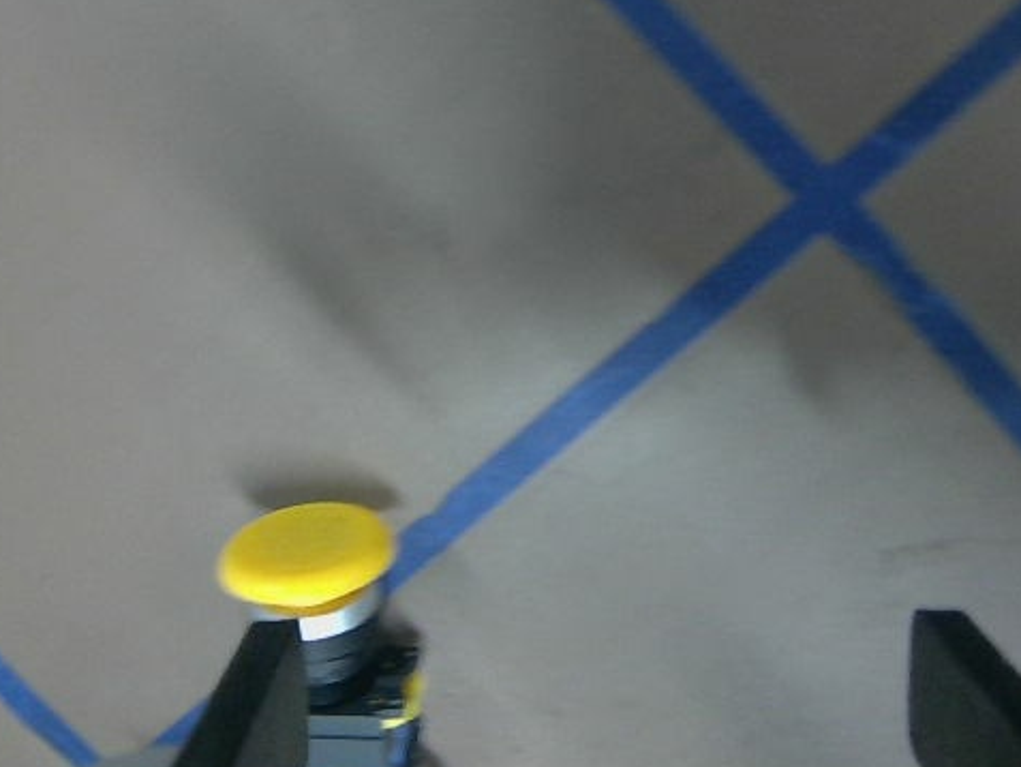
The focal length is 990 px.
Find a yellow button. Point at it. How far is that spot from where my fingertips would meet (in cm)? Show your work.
Where the fingertips would meet: pixel (598, 638), depth ~ 16.0 cm
Yellow button: pixel (305, 558), depth ~ 21.7 cm
Forward = object depth - fingertip depth = 21.7 - 16.0 = 5.7 cm
Right of the fingertips ~ -6.0 cm
Down from the fingertips ~ 0.3 cm
Distance = sqrt(forward**2 + right**2 + down**2) = sqrt(5.7**2 + (-6.0)**2 + 0.3**2) = 8.3 cm
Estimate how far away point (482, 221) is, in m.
0.229
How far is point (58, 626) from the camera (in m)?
0.259
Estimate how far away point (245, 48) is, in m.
0.228
